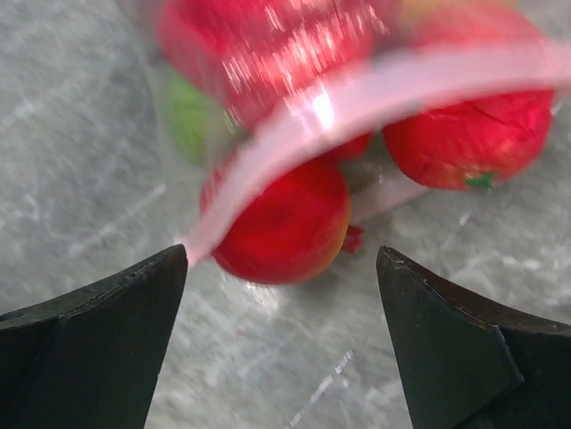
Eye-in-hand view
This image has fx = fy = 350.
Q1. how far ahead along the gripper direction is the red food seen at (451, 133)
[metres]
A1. About 0.036 m.

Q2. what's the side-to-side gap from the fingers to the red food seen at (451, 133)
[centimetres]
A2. Best guess: 7.0 cm to the right.

